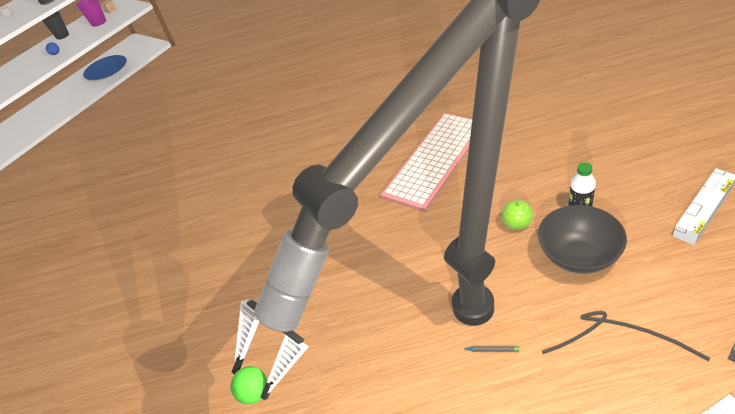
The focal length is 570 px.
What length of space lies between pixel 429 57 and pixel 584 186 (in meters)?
0.64

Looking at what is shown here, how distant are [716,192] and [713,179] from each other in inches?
1.62

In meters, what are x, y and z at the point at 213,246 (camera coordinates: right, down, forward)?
(-0.393, 0.100, 1.465)

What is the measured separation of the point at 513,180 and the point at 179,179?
0.95 metres

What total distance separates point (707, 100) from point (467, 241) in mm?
929

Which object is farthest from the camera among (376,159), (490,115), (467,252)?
(467,252)

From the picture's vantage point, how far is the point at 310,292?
2.727ft

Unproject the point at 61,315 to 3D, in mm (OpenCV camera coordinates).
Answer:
(-743, 264, 1394)

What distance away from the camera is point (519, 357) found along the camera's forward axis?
110.6 centimetres

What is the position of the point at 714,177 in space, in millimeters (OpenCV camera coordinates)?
(772, -67, 1278)

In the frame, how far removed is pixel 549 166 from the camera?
4.745ft

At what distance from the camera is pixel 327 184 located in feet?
2.54

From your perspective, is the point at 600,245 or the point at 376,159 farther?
the point at 600,245

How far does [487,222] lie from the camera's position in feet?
3.29

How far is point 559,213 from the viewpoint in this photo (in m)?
1.27

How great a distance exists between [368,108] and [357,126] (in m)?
0.09

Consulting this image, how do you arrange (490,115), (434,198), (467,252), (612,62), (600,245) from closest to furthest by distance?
(490,115)
(467,252)
(600,245)
(434,198)
(612,62)

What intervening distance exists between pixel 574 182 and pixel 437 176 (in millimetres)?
348

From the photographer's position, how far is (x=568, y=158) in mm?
1452

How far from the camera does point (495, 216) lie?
1364 millimetres

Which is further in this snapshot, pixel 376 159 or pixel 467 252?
pixel 467 252

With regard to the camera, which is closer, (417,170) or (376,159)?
(376,159)

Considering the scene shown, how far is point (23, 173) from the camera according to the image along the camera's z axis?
6.063 ft
